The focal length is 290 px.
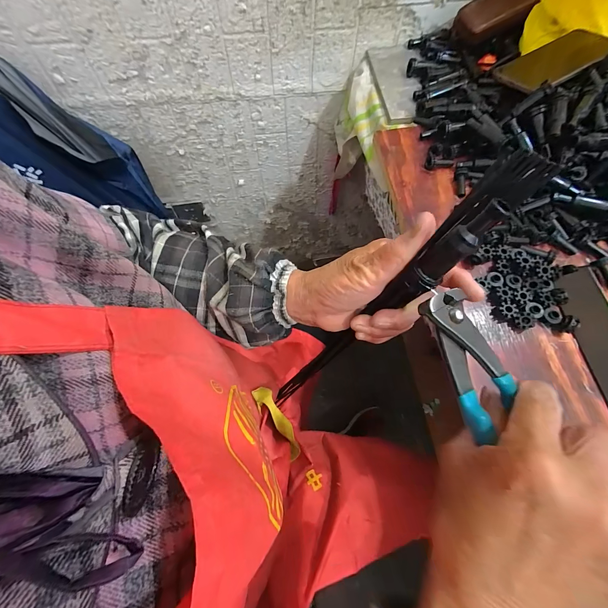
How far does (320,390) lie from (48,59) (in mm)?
1043

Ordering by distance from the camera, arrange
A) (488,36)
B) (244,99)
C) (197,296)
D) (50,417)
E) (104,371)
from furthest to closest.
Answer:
(244,99) > (488,36) > (197,296) > (104,371) > (50,417)

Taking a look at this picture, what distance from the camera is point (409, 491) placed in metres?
0.422

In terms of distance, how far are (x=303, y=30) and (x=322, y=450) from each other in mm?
716

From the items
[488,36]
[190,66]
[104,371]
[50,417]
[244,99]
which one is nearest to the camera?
[50,417]

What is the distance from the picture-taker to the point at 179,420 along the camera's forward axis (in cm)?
16.6

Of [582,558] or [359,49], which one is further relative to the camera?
[359,49]

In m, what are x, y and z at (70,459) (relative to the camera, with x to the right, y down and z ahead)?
(-0.101, 0.067, 0.125)

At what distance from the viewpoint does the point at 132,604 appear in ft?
0.432

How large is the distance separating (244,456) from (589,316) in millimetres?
411

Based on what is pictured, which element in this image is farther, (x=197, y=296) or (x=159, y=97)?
(x=159, y=97)

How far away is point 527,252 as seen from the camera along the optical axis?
0.348m

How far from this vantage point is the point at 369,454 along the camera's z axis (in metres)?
0.463

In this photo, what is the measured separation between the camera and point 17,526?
104mm

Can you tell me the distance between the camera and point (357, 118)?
527 millimetres

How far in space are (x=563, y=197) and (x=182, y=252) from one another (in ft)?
1.471

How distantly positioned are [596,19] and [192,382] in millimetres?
724

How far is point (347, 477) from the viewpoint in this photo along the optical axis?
0.422 metres

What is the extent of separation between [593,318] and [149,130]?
2.745 ft

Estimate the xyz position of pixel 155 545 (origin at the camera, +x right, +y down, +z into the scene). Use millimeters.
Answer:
(-77, 125, 150)

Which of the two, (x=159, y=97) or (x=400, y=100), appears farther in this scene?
(x=159, y=97)

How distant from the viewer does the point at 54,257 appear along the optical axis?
0.533 feet

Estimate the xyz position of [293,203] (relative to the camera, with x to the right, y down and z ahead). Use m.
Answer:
(-0.033, -0.313, 0.903)
